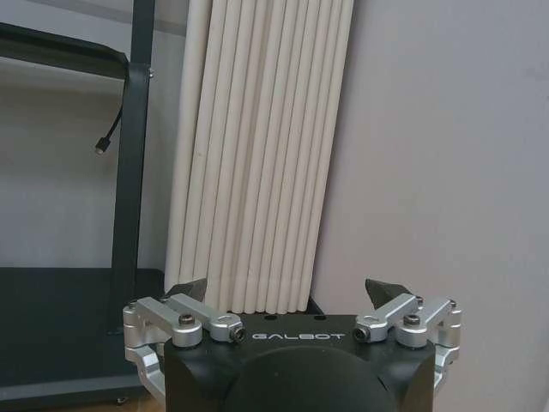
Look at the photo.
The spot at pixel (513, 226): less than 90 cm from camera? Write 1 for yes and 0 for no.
1
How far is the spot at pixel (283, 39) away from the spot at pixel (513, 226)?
58.1 cm
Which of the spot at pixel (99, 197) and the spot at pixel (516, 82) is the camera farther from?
the spot at pixel (99, 197)
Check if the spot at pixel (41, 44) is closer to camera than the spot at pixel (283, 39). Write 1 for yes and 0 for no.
1
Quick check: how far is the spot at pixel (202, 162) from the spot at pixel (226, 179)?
6.6 cm
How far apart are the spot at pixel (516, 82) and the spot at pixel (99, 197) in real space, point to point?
88.1 cm
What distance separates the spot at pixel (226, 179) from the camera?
77.4 cm
